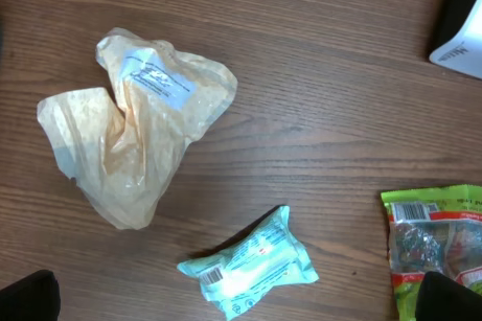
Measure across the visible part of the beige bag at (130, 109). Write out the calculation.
True size ≈ 15.9 cm
Opposite edges: (78, 185), (173, 47)
Apparent size = √((173 − 78)² + (185 − 47)²) = 168 px
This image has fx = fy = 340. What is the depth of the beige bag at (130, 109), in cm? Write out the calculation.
Depth = focal length × true size / apparent size = 340 × 15.9 / 168 = 32.2 cm
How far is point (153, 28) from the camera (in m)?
0.36
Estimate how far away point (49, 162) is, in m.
0.36
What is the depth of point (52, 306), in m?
0.10
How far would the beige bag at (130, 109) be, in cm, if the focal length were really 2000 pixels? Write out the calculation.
Depth = focal length × true size / apparent size = 2000 × 15.9 / 168 = 189.3 cm
